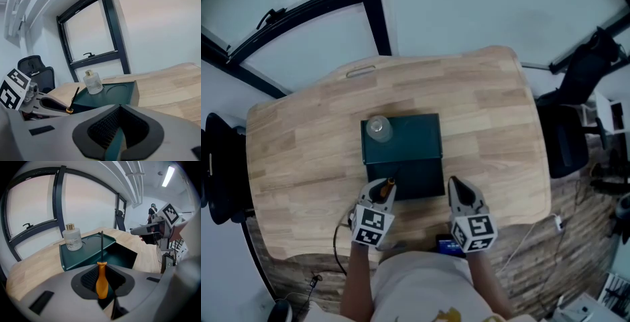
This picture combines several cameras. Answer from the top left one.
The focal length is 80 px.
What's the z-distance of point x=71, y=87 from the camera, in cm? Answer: Approximately 72.5 cm.
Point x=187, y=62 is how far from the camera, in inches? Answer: Approximately 18.8 in.
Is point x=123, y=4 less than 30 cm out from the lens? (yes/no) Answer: No.
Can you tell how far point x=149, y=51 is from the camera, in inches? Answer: Approximately 26.0 in.
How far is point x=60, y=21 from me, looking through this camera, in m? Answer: Approximately 0.943 m.
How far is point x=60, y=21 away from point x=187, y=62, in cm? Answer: Approximately 183.3 cm.
